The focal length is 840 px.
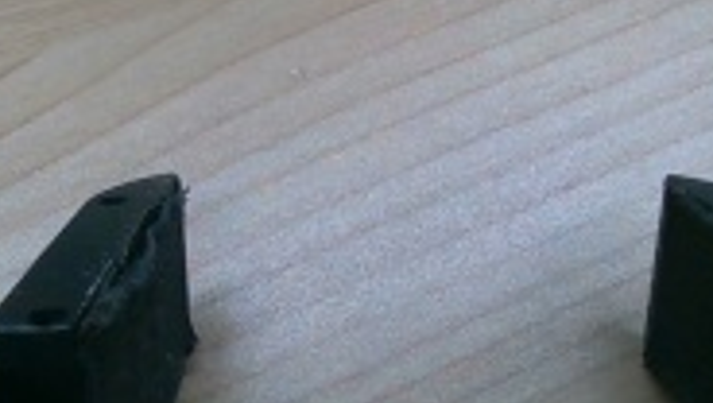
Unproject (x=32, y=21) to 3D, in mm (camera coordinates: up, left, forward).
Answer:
(29, 52, 134)

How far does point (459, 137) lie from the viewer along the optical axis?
124 millimetres

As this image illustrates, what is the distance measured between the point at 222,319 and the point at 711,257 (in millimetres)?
59

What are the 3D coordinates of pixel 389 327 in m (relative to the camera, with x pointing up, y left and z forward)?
(-0.016, -0.004, 0.109)

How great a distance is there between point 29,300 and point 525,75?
0.085m

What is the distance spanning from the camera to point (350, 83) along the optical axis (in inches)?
5.05

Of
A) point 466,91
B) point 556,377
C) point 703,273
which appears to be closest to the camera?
point 703,273

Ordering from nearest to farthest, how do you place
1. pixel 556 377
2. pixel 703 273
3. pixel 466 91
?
1. pixel 703 273
2. pixel 556 377
3. pixel 466 91

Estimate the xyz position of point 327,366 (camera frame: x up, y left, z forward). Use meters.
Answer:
(-0.021, 0.004, 0.106)

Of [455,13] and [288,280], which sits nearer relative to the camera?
[288,280]

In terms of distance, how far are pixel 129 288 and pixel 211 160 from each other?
0.157 feet

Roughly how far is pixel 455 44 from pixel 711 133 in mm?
40

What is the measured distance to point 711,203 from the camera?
85mm

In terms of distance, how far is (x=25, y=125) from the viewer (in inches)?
4.87

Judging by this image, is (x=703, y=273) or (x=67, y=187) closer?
(x=703, y=273)

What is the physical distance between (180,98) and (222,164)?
1.4 centimetres

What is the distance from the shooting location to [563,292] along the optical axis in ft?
0.367

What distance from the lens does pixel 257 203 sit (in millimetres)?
118

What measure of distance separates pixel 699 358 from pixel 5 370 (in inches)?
2.53

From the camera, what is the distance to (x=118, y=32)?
0.435 feet

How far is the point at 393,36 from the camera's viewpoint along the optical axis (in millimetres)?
133

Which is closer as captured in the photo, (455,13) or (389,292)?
(389,292)

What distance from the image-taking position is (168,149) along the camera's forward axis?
12.2cm
